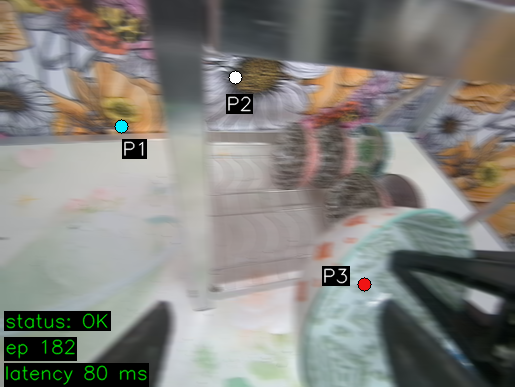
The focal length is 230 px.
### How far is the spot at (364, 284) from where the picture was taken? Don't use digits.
one hundred sixty millimetres

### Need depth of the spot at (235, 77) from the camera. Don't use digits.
four hundred ninety-one millimetres

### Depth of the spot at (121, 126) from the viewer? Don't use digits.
five hundred twenty-eight millimetres

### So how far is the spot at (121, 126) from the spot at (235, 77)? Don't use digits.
two hundred sixty-eight millimetres

